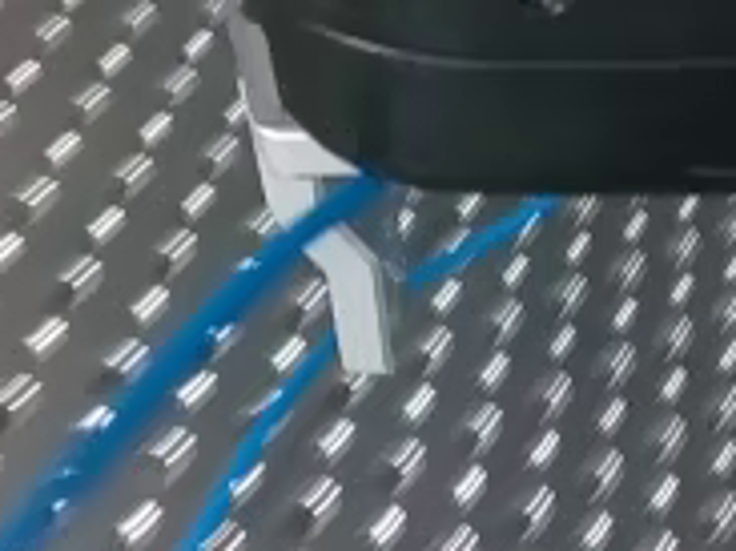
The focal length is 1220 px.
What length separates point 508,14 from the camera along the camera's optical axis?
7.8 cm

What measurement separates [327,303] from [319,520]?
0.049 meters

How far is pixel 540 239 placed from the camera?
0.286 m

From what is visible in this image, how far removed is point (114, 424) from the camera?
0.746ft

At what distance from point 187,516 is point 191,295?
0.048 meters

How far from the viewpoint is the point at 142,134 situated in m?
0.269

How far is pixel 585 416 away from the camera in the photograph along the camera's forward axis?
0.857ft

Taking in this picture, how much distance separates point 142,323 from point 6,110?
0.056 metres

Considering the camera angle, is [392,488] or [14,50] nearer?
[392,488]

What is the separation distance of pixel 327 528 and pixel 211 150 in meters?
0.090

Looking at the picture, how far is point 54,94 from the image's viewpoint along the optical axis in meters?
0.268

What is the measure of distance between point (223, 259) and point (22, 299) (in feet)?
0.132

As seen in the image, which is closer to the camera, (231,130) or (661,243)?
(231,130)

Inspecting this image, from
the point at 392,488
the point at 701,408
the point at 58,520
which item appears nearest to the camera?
the point at 58,520

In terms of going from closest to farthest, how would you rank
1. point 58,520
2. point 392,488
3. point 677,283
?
point 58,520
point 392,488
point 677,283

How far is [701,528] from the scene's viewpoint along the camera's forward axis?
253 millimetres

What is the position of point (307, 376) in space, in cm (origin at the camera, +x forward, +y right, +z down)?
(24.7, -1.2, 2.0)

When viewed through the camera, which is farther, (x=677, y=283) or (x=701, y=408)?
(x=677, y=283)

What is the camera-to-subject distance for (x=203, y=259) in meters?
0.256

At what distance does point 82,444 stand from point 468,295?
0.089 metres

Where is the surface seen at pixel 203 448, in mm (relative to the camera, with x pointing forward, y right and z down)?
(232, -30, 32)

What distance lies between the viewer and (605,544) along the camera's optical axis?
0.243 m

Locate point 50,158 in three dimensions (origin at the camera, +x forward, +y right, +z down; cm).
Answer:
(25.8, -6.4, -2.4)
